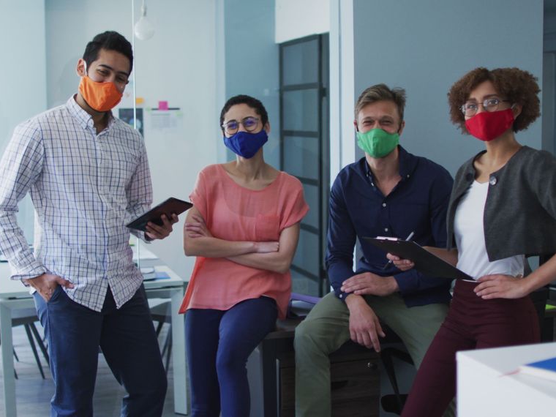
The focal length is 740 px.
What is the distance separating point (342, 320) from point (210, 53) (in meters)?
1.53

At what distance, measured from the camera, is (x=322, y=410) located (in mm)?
2723

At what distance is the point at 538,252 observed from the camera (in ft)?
7.25

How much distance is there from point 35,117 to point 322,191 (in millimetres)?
1620

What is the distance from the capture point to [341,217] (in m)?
2.93

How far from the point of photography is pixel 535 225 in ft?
7.22

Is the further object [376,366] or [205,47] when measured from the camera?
[205,47]

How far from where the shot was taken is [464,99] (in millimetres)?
2445

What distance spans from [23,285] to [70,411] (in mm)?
1042

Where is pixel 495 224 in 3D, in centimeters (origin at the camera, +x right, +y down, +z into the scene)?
(65, 5, 221)

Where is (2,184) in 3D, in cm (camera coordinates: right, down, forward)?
(-89, -8, 240)

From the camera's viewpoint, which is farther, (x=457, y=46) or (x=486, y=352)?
(x=457, y=46)

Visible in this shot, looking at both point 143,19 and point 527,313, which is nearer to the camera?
point 527,313

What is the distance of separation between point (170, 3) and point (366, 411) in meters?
2.09

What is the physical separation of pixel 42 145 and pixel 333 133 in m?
1.54

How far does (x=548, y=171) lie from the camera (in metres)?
2.13

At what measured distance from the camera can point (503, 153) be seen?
232cm

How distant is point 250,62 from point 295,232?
1.07 meters

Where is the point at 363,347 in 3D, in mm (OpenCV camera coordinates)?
(337, 548, 2938)

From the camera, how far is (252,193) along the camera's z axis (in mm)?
2952

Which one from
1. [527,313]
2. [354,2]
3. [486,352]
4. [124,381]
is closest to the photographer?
[486,352]

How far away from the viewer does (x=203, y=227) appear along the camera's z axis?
2.91m

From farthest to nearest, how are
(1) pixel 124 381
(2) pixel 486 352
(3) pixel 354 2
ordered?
(3) pixel 354 2
(1) pixel 124 381
(2) pixel 486 352
